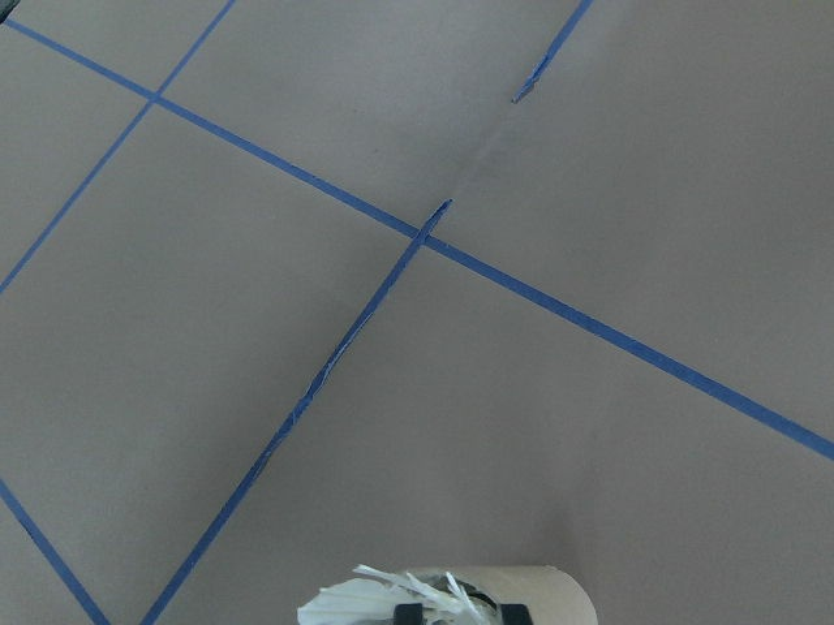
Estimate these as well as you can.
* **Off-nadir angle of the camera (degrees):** 29 deg
